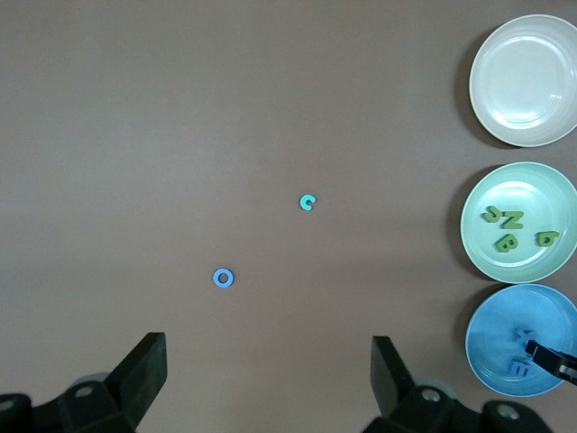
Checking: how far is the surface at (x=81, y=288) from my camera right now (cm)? 59.3 centimeters
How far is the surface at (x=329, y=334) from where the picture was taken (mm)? 603 millimeters
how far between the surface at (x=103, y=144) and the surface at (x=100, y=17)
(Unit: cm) 19.9 centimeters
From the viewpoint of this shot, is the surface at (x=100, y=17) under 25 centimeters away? no
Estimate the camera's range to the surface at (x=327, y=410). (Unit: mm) 616 millimeters
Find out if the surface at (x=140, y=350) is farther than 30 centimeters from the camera no
